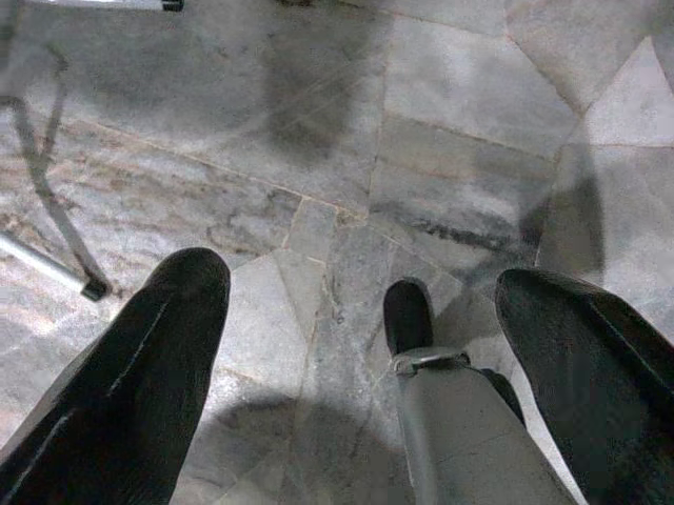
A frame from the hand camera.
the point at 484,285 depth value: 64.7 centimeters
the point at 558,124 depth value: 63.2 centimeters
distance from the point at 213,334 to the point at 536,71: 69.7 centimeters
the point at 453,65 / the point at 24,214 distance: 74.6 centimeters
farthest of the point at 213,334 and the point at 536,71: the point at 536,71
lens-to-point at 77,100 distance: 71.4 centimeters
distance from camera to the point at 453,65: 64.6 centimeters
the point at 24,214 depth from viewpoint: 72.4 centimeters
